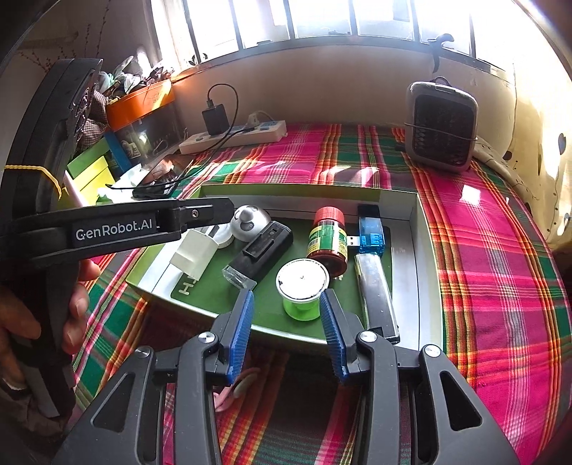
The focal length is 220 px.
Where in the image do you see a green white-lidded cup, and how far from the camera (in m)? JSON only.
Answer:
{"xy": [302, 288], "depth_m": 0.135}

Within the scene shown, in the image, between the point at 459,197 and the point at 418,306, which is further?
the point at 459,197

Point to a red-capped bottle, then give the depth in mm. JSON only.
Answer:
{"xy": [326, 239], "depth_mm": 161}

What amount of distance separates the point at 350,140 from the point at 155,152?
0.53m

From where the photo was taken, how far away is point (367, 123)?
1.417 feet

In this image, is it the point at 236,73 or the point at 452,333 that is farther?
the point at 236,73

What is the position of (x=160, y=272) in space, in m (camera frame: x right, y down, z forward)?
(-0.127, 0.033, 0.199)

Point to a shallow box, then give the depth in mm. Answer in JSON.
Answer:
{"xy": [422, 236], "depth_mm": 160}

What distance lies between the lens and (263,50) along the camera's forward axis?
378 mm

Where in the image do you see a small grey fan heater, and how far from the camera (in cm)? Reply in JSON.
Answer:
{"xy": [441, 125], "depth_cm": 22.3}

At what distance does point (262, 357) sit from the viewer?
0.14m

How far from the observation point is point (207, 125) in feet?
1.42

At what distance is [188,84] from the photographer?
0.48 metres

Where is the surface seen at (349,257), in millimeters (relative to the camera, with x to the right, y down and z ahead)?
(56, 14, 184)

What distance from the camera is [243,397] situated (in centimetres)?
11.9

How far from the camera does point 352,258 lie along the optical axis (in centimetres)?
18.3

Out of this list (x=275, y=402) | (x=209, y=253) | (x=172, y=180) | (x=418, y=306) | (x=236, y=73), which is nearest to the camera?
(x=275, y=402)

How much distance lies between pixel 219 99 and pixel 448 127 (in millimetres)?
542

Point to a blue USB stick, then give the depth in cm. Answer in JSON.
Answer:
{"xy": [370, 232], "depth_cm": 18.0}

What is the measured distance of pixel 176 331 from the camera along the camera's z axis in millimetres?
159

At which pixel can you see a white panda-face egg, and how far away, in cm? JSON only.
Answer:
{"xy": [249, 221], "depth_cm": 20.9}

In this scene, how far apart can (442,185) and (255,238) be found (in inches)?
10.35

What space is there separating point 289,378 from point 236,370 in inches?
2.90
